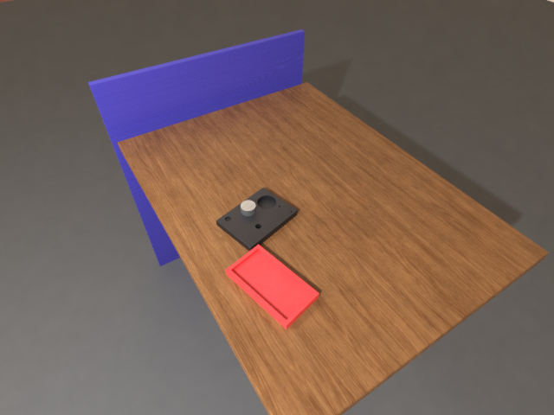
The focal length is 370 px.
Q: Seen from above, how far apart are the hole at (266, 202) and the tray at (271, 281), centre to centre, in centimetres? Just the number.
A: 21.3
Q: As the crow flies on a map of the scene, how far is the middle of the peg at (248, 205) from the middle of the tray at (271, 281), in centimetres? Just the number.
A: 19.3
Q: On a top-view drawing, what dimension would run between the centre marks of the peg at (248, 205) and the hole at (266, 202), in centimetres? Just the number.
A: 4.9
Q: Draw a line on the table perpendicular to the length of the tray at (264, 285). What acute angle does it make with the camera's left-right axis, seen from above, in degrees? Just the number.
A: 46
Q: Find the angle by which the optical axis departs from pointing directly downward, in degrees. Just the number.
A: 44
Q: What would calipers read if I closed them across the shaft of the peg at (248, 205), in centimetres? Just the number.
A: 3.4
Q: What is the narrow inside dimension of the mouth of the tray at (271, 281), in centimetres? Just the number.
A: 7.5
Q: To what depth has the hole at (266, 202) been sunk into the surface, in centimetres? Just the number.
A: 1.2
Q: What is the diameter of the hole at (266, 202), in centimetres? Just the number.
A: 4.4
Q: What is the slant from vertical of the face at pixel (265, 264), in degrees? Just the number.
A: 89
